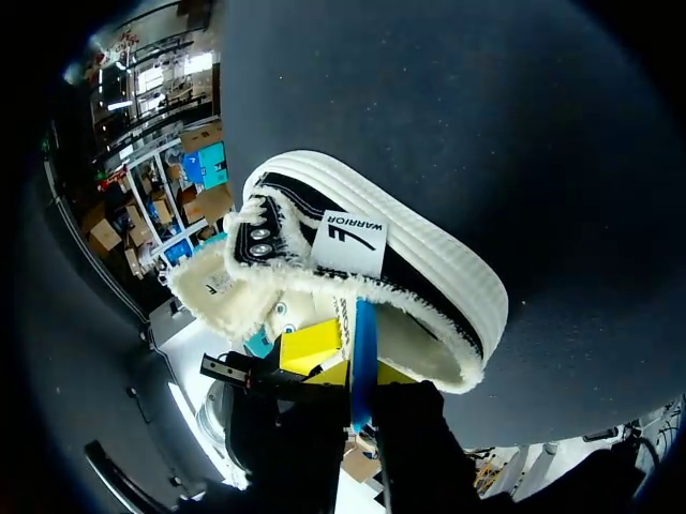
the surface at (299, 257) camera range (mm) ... 101
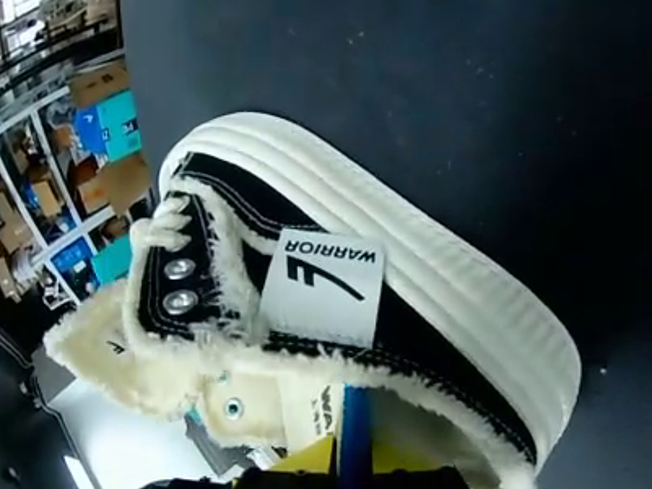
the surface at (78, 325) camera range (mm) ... 99
